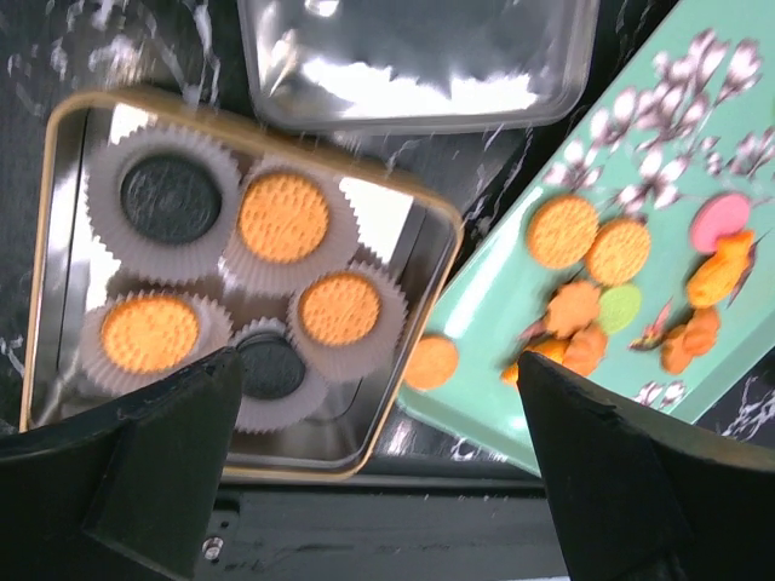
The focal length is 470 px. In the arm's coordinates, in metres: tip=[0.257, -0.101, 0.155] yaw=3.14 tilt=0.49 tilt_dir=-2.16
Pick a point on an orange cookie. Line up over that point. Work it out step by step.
Orange cookie: at (563, 226)
Spot straight below the gripper: (320, 228)
Offset right in the image ≈ 0.156 m
Offset up in the image ≈ -0.011 m
Image right, in the arm's axes = (cos(yaw), sin(yaw)) = (cos(3.14), sin(3.14)) = (-1.000, 0.002)
Image up, in the arm's axes = (-sin(yaw), cos(yaw)) = (-0.002, -1.000)
Move = offset right × image right + offset up × image up = 0.156 × (-1.000, 0.002) + (-0.011) × (-0.002, -1.000) = (-0.156, 0.011) m
New position = tip + move = (0.257, -0.101) + (-0.156, 0.011) = (0.101, -0.090) m
Distance to move = √((-0.156)² + 0.011²) = 0.156 m
Lined up before the move (within 0.02 m)? 0.156 ≥ 0.02, so no
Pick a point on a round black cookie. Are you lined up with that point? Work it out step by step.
Round black cookie: at (171, 196)
Spot straight below the gripper: (320, 228)
Offset right in the image ≈ -0.072 m
Offset up in the image ≈ 0.023 m
Image right, in the arm's axes = (cos(yaw), sin(yaw)) = (cos(3.14), sin(3.14)) = (-1.000, 0.002)
Image up, in the arm's axes = (-sin(yaw), cos(yaw)) = (-0.002, -1.000)
Move = offset right × image right + offset up × image up = -0.072 × (-1.000, 0.002) + 0.023 × (-0.002, -1.000) = (0.072, -0.023) m
New position = tip + move = (0.257, -0.101) + (0.072, -0.023) = (0.329, -0.124) m
Distance to move = √(0.072² + (-0.023)²) = 0.076 m
Lined up (within 0.02 m)? 0.076 ≥ 0.02, so no
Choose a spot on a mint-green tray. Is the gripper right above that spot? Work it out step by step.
Mint-green tray: at (679, 132)
Spot straight below the gripper: (320, 228)
Offset right in the image ≈ 0.240 m
Offset up in the image ≈ 0.044 m
Image right, in the arm's axes = (cos(yaw), sin(yaw)) = (cos(3.14), sin(3.14)) = (-1.000, 0.002)
Image up, in the arm's axes = (-sin(yaw), cos(yaw)) = (-0.002, -1.000)
Move = offset right × image right + offset up × image up = 0.240 × (-1.000, 0.002) + 0.044 × (-0.002, -1.000) = (-0.240, -0.044) m
New position = tip + move = (0.257, -0.101) + (-0.240, -0.044) = (0.017, -0.145) m
Distance to move = √((-0.240)² + (-0.044)²) = 0.244 m
Lined up (within 0.02 m)? 0.244 ≥ 0.02, so no
